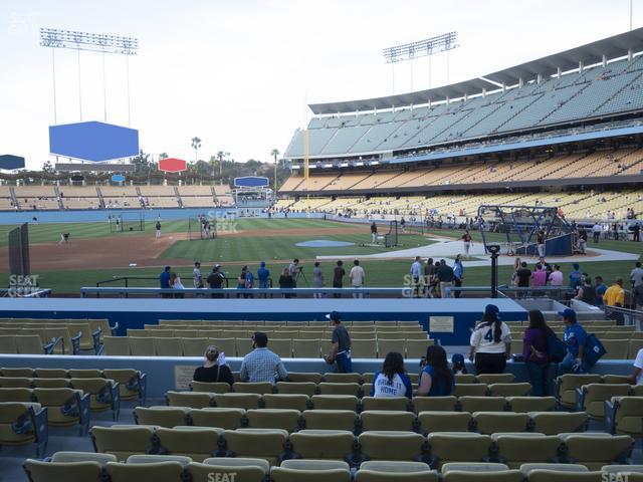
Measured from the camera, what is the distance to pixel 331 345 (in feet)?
31.8

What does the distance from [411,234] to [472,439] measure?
44.2m

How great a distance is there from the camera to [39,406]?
6.00 metres

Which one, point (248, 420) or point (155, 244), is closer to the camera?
point (248, 420)

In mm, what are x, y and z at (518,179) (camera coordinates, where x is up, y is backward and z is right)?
(7279, -65875, 23256)

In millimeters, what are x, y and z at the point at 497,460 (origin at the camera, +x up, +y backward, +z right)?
(-1954, -4977, 1569)

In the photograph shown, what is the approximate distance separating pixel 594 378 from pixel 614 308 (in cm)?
724

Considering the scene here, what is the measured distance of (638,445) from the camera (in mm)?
6148

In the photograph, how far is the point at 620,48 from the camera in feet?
228

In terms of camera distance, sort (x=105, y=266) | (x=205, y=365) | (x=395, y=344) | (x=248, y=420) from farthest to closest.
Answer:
(x=105, y=266) > (x=395, y=344) > (x=205, y=365) > (x=248, y=420)

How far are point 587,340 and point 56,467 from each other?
6534 mm

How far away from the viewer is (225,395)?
635 cm

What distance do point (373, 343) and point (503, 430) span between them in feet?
14.2

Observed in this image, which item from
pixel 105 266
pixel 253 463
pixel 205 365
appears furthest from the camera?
pixel 105 266

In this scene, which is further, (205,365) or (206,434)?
(205,365)

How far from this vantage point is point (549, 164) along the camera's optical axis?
218 ft

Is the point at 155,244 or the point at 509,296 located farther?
the point at 155,244

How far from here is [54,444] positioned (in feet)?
21.1

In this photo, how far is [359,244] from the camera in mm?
39938

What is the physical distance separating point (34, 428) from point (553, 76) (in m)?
86.0

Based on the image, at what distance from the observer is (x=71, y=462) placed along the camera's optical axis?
4.38 metres

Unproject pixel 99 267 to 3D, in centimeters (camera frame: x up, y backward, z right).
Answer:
(-145, -3039, -1204)

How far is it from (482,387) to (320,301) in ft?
26.2
